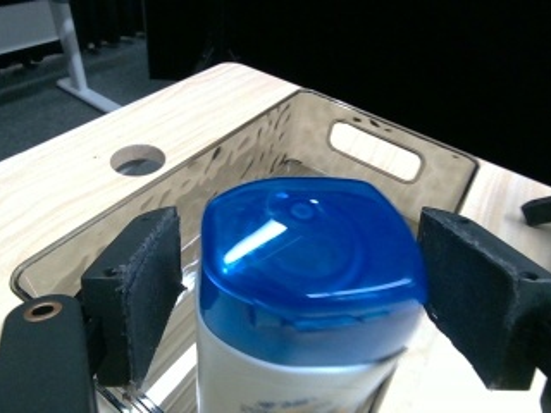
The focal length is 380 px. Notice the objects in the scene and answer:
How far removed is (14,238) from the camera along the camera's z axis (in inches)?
10.32

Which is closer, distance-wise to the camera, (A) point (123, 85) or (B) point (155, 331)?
(B) point (155, 331)

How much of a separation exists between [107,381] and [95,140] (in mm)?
337

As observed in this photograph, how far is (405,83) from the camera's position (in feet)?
2.965

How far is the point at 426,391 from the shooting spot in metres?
0.225

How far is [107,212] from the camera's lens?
0.193m

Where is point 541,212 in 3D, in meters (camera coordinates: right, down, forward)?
(0.237, 0.005, 0.338)

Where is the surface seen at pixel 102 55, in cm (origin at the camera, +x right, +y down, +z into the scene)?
(-90.9, -79.1, 192.5)

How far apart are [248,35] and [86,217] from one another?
1165 millimetres

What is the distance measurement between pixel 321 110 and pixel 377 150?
105 mm

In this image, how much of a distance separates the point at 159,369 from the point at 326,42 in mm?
1020

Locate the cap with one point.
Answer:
(305,258)

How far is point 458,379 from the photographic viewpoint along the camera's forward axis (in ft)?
0.767

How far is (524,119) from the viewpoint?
741 mm

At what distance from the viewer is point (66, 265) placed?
0.183 metres

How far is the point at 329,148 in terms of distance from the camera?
0.346m

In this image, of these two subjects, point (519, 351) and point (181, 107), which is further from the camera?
point (181, 107)
